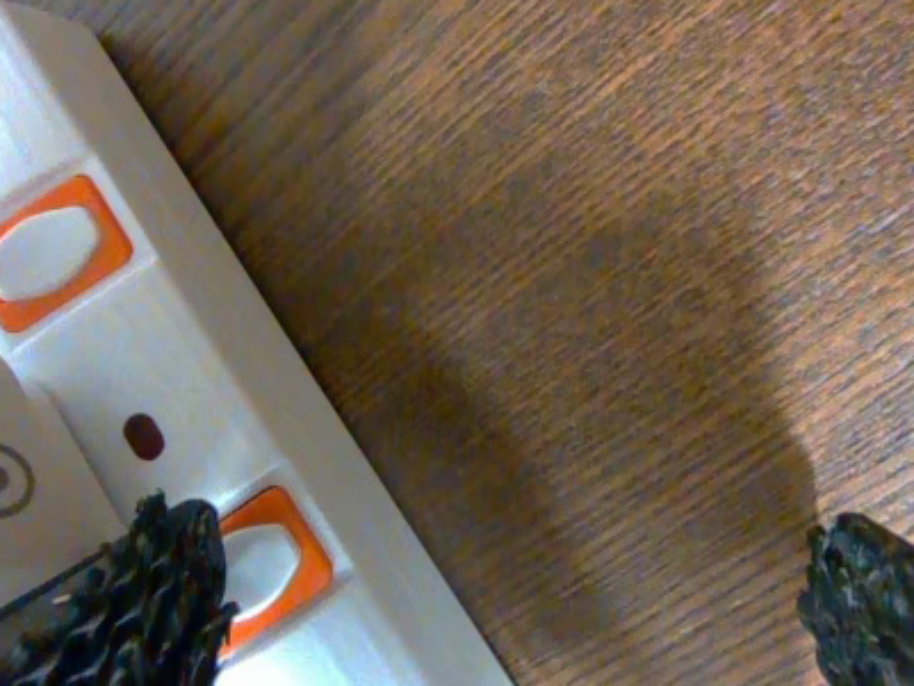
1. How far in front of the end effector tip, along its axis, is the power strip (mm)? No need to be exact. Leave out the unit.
26
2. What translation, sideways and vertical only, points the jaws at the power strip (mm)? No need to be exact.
75 left / 33 up
